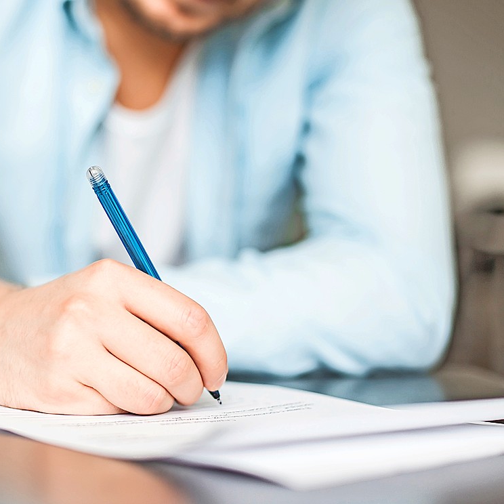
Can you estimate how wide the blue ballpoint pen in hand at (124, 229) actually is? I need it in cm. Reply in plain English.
In reality, the blue ballpoint pen in hand at (124, 229) is 0.9 cm wide.

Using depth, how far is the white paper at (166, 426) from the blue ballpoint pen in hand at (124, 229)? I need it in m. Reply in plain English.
In the real scene, the white paper at (166, 426) and the blue ballpoint pen in hand at (124, 229) are separated by 0.113 m, point to point.

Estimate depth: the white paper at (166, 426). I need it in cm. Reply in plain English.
From the viewpoint of this photo, the white paper at (166, 426) is 50.6 cm away.

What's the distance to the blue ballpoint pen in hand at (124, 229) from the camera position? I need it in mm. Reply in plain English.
In this image, the depth of the blue ballpoint pen in hand at (124, 229) is roughly 563 mm.

